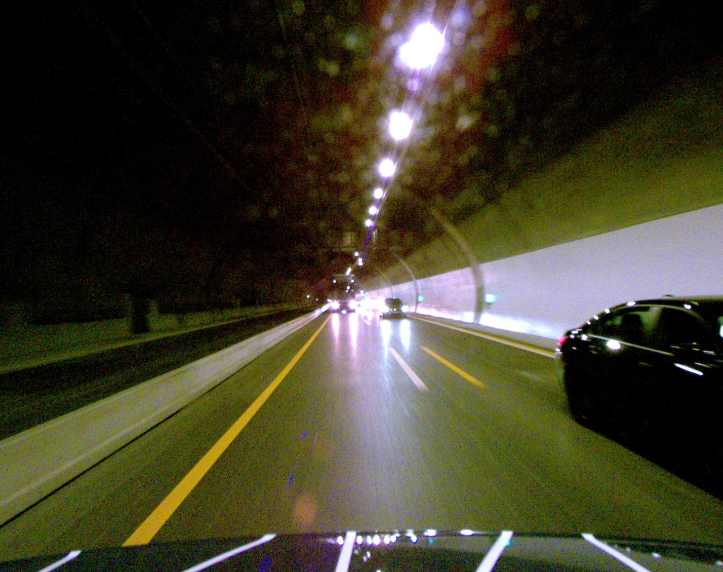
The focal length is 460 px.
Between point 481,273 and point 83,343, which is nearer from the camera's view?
point 83,343

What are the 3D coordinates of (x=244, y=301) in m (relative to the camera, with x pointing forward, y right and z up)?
(44.80, -11.44, -1.49)

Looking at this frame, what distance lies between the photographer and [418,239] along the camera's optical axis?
3153 centimetres

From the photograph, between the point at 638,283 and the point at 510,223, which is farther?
the point at 510,223

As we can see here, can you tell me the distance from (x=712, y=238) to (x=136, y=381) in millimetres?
11691

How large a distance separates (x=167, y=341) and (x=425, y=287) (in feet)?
83.6

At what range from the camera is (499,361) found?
11.1m

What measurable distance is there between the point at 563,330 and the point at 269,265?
153 feet

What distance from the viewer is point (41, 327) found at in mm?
14578

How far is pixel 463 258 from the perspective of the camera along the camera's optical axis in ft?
83.8

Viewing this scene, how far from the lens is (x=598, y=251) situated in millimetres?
12410

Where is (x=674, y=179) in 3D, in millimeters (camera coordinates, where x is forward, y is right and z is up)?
(8891, 5896, 1997)

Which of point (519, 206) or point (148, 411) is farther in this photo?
point (519, 206)

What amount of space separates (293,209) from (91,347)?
19.0 meters

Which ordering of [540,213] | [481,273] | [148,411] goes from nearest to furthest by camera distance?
[148,411] < [540,213] < [481,273]

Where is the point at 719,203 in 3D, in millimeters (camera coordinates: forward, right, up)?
(8200, 6227, 1427)

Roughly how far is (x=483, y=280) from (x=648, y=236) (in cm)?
1294

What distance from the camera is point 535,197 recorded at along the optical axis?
1413 cm

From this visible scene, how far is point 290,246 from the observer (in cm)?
3512

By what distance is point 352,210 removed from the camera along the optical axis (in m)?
33.3

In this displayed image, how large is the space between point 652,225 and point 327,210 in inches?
995

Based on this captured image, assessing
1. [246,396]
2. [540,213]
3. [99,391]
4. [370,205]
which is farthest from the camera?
[370,205]

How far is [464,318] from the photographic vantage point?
1050 inches
